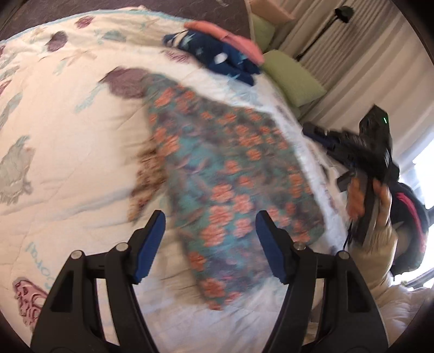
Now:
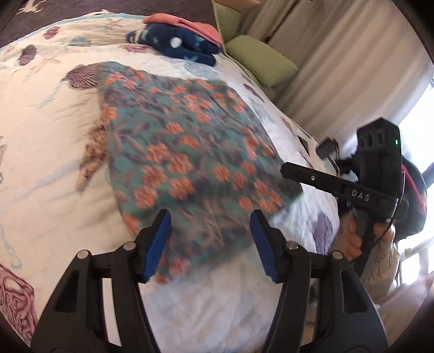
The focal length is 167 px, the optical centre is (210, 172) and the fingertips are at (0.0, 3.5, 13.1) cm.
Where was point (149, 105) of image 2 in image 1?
[207, 138]
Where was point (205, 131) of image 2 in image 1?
[257, 169]
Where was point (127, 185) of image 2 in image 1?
[191, 225]
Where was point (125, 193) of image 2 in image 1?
[189, 232]
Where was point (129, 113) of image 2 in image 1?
[190, 146]
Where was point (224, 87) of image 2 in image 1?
[270, 121]
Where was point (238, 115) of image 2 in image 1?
[281, 153]
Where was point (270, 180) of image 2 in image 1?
[304, 219]
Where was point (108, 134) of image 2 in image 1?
[166, 165]
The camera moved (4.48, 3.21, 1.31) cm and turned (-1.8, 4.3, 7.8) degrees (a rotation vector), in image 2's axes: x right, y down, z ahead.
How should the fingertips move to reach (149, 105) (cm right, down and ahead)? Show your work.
In image 1: (207, 138)
Lens distortion: too large to triangulate
Depth by eye ≈ 17.4 cm
Right of the camera ≈ -7.0 cm
Down from the camera ≈ -7.8 cm
Offset = (right, down, depth) - fingertips = (-7.0, -7.8, 17.4) - (0.0, 3.5, 13.1) = (-7.0, -11.3, 4.3) cm
Between the fingers? no
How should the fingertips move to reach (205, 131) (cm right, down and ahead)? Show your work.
In image 1: (257, 169)
Lens distortion: small
With the camera's turn undone = (257, 169) rotated by (1.8, -4.3, -7.8) degrees = (243, 158)
Parallax in x = 243 - 205 = 38 px
Pixels from centre = 243 - 210 = 33 px
Depth = (focal length * move right - pixels from centre * move ahead) / parallax = (167 * 4.48 - 33 * 1.31) / 38 = (748.16 - 43.23) / 38 = 704.93 / 38 = 18.6 cm
Right of the camera = (x - centre x) * depth / focal length = (205 - 210) * 18.6 / 167 = -0.6 cm
Down from the camera = (y - centre y) * depth / focal length = (131 - 172) * 18.6 / 167 = -4.6 cm
Offset = (right, down, depth) - fingertips = (-0.6, -4.6, 18.6) - (0.0, 3.5, 13.1) = (-0.6, -8.1, 5.5) cm
Between the fingers? no
